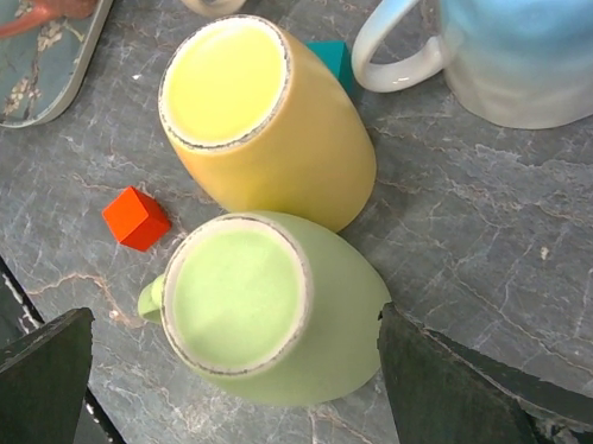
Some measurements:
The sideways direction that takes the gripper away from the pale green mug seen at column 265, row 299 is left.
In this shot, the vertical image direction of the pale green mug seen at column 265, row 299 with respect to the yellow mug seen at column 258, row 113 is down.
